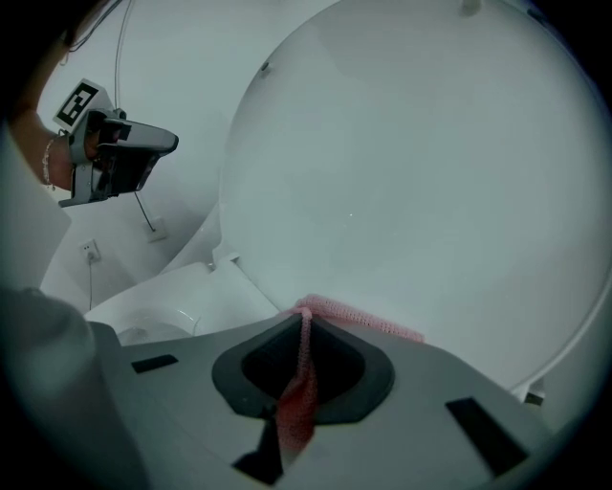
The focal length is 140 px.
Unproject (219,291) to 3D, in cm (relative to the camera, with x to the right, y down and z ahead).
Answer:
(-10.8, 5.9, 15.8)

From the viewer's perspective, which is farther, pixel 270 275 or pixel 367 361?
pixel 270 275

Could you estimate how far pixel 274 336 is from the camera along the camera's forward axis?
7.1cm

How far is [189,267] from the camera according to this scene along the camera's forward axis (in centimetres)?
19.9

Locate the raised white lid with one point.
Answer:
(411,173)

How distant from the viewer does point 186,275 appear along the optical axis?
0.184m

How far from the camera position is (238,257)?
0.647 feet

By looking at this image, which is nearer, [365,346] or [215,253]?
[365,346]

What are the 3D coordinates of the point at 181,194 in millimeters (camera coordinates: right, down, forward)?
(-530, -206, 481)

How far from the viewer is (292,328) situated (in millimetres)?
87

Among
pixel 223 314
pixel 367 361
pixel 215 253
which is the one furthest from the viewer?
pixel 215 253

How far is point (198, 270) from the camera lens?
194mm

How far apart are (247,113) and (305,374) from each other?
300 mm

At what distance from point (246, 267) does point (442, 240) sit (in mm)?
204

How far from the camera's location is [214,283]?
0.169 m

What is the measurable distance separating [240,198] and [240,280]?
107mm

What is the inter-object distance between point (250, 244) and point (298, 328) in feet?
0.403

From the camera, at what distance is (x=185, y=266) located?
0.202 m
